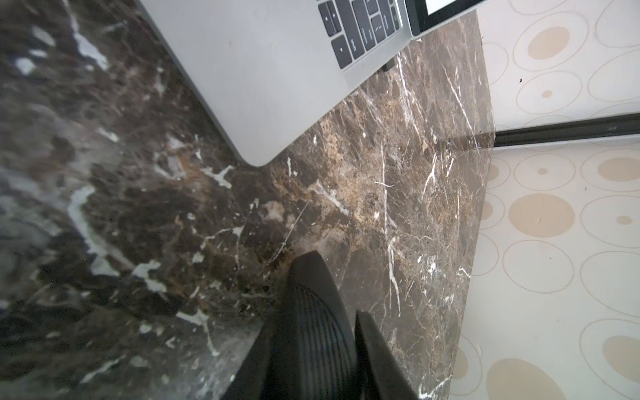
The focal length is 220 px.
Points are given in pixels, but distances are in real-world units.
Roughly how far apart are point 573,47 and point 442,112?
378 millimetres

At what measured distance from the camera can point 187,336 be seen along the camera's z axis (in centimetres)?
10.2

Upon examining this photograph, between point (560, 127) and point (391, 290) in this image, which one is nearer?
point (391, 290)

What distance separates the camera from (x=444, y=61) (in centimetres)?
30.7

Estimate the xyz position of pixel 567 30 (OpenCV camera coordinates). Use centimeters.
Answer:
(46.4, -29.2, 41.7)

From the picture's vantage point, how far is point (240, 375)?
2.48 inches

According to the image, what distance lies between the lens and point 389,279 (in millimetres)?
227

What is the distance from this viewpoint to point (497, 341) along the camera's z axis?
16.93 inches

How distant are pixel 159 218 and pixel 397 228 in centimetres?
20.5

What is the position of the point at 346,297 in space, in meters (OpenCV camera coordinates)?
(0.022, 0.074, 0.179)

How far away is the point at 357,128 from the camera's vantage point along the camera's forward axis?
0.593 ft

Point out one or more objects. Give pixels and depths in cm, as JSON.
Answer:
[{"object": "wireless mouse receiver", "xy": [387, 65], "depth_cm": 20.3}]

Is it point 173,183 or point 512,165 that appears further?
point 512,165

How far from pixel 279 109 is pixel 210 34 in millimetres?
41

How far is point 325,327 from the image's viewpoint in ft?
0.25

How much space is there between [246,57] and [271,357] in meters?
0.12

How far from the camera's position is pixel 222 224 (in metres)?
0.11

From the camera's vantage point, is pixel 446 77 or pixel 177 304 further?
pixel 446 77
